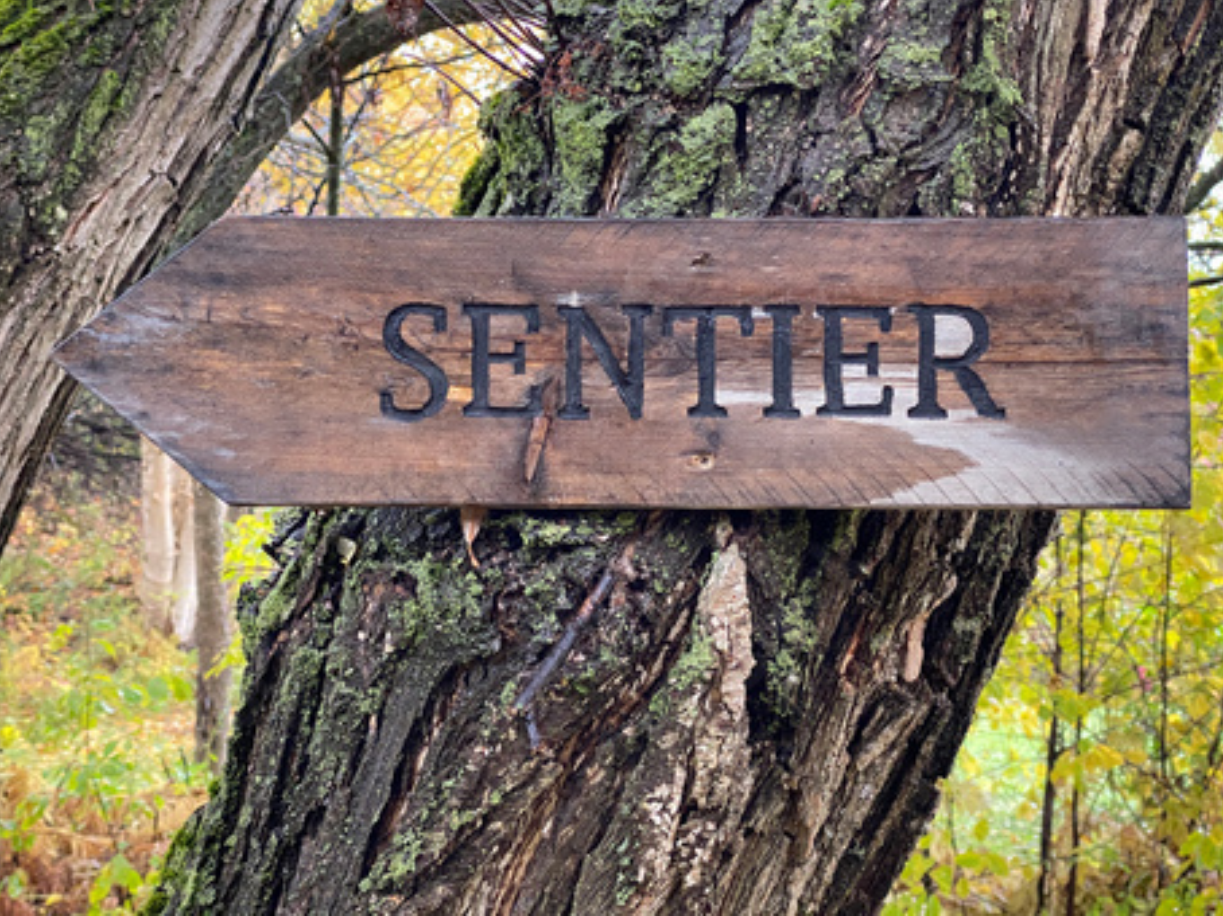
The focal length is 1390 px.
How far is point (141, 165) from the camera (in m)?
0.91
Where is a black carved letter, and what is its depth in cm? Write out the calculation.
Position in the image: (413, 362)
Endpoints: (413, 303), (416, 418)
Span in the image = sqrt((416 - 413)**2 + (418 - 303)**2) = 115 px
Real span ~ 6.0 cm
Distance from the camera = focal length * real span / span in the image = 1390 * 6.0 / 115 = 72.5 cm
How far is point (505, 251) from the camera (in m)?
0.72
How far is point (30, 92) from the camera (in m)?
0.87
